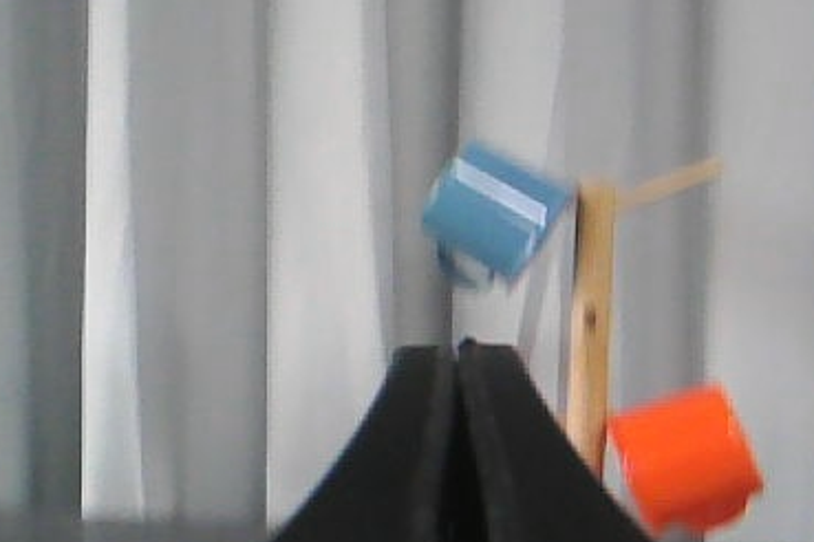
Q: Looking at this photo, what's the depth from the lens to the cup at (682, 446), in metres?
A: 0.594 metres
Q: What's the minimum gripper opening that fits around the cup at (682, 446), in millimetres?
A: 70 millimetres
